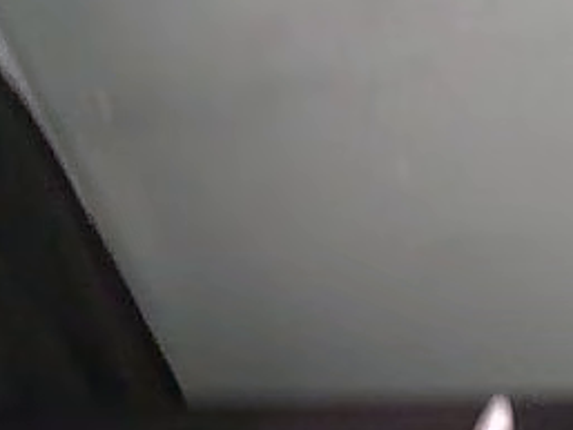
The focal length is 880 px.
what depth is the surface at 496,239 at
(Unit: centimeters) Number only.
83.2
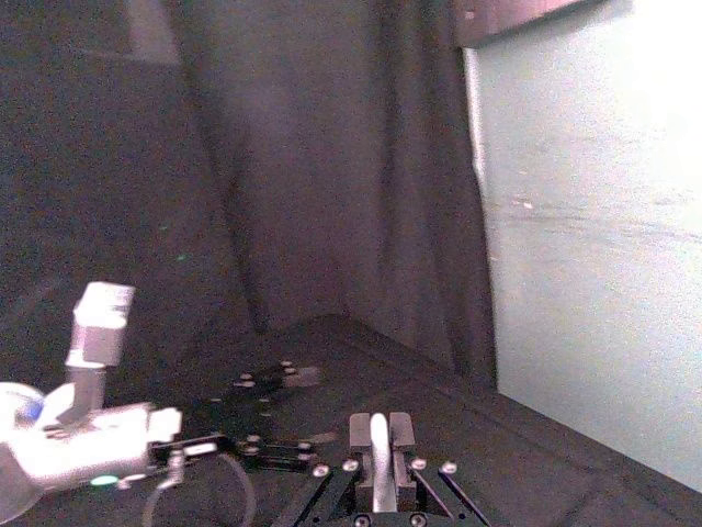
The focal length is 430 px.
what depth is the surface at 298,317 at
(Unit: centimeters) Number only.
89.2
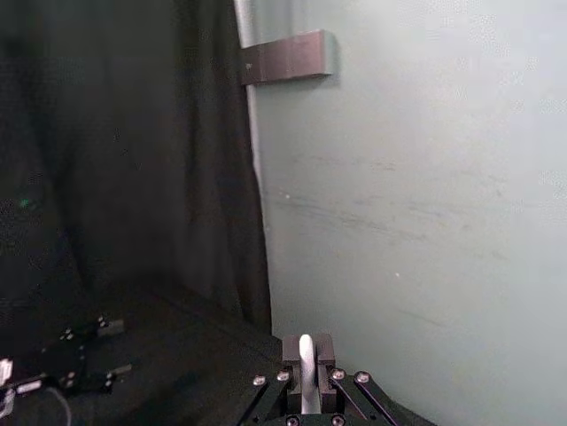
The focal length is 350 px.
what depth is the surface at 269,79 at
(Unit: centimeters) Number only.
84.5
